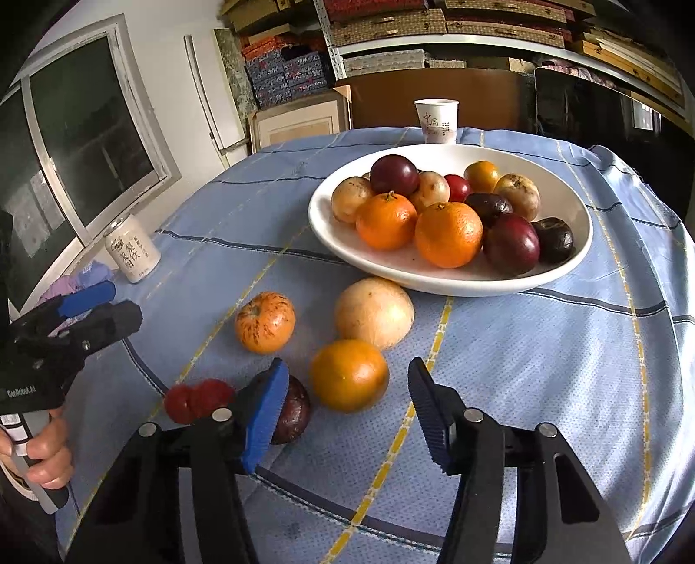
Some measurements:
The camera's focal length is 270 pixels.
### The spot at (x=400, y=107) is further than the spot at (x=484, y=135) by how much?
62.2 centimeters

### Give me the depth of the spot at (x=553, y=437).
5.5 centimeters

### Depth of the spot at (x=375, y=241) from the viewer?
19.1 centimeters

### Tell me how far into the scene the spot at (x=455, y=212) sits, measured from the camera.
15.3 centimeters

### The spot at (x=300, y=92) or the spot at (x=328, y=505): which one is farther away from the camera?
The spot at (x=300, y=92)

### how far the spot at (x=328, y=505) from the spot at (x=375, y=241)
17.1 centimeters

